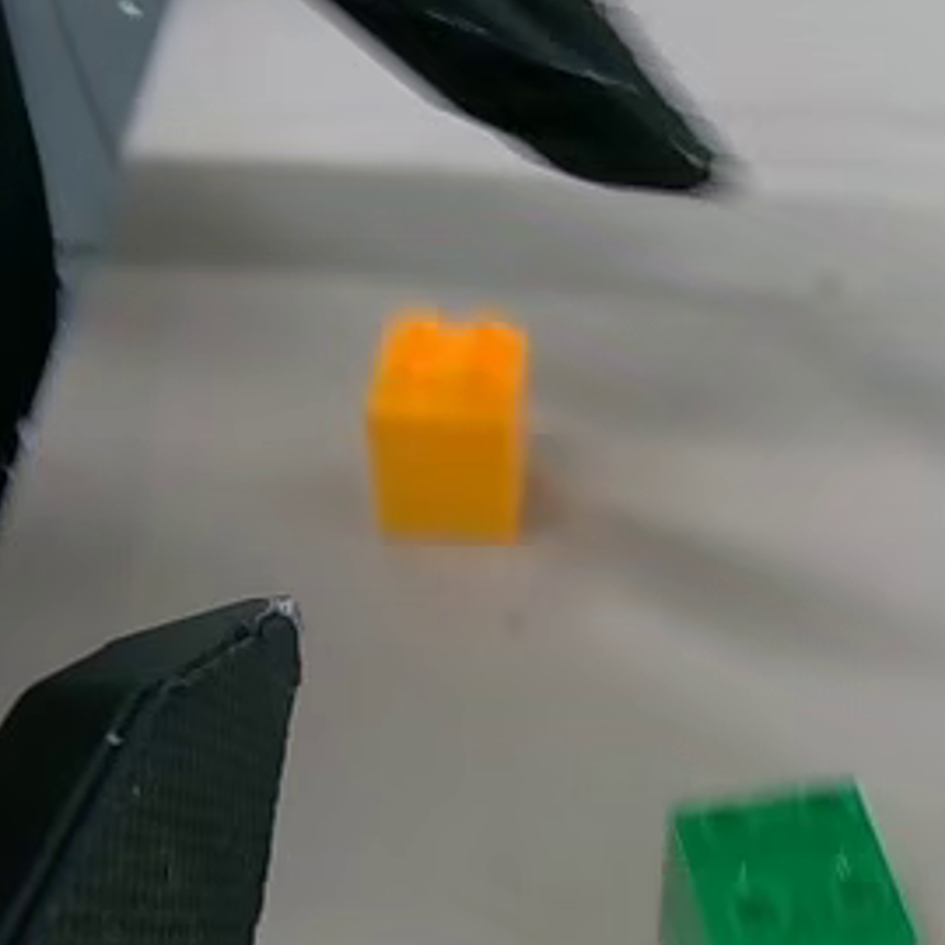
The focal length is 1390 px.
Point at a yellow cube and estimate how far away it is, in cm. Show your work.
Position in the image: (446, 404)
Opposite edges: (443, 540), (449, 324)
Span in the image = √((449 − 443)² + (540 − 324)²) = 216 px
Physical span ≈ 4.5 cm
Distance from the camera = focal length × physical span ÷ span in the image = 1390 × 4.5 ÷ 216 = 29.0 cm
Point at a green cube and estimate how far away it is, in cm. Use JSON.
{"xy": [789, 943], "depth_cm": 19.4}
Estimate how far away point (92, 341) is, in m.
0.34
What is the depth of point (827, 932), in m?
0.20
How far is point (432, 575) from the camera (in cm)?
28.3
